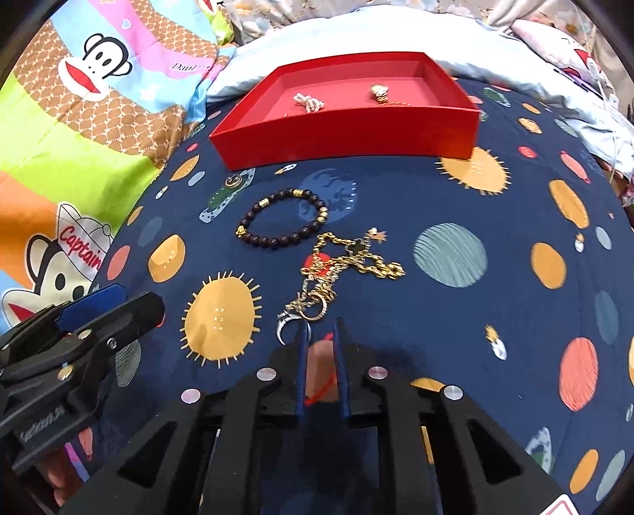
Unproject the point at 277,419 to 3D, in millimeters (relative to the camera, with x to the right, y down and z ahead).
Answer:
(-13, 47, 65)

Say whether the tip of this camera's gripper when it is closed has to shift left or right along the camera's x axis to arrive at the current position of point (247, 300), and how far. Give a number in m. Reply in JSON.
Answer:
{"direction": "left", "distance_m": 0.049}

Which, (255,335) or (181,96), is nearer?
(255,335)

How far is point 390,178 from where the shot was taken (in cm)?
18.2

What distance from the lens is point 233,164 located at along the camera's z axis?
0.230 meters

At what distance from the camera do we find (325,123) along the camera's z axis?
0.573 feet

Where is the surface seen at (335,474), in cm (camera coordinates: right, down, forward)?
(0.9, 11.1, 9.6)

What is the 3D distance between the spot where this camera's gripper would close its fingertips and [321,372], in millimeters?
22

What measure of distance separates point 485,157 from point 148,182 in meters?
0.457

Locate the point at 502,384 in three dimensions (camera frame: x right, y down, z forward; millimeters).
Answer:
(102, 66, 96)

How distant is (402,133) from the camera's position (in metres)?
0.170

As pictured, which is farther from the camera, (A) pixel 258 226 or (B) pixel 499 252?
(A) pixel 258 226

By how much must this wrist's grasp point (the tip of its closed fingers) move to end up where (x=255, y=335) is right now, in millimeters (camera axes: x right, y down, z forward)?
(-40, 7, 18)

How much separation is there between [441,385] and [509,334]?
0.171 feet

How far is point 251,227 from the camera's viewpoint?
0.192m

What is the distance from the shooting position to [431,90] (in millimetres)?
251

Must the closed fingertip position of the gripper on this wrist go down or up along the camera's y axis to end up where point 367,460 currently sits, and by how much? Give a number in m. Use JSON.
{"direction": "down", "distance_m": 0.065}

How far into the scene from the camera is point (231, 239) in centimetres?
19.1

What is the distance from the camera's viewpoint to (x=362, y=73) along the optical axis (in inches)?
11.75

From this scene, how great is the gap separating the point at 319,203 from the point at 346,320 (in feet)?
0.294

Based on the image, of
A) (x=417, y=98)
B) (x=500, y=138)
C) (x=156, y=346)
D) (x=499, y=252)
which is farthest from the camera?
(x=417, y=98)

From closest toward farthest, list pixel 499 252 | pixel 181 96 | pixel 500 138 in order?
pixel 499 252 → pixel 500 138 → pixel 181 96

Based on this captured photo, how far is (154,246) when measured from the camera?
0.218m

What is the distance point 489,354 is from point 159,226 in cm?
31.8

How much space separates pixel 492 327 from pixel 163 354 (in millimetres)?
228

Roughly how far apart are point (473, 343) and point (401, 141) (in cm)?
16.1
